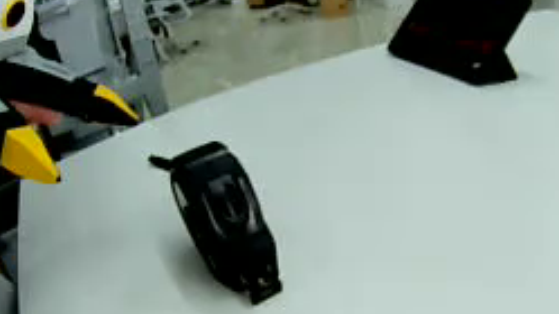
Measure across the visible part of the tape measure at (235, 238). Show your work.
Actual span ≈ 11.2 cm
Opposite edges: (188, 151), (268, 299)
Apparent span = √((268 − 188)² + (299 − 151)²) = 168 px
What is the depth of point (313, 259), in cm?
33.2
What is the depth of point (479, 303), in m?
0.280
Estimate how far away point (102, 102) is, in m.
0.337
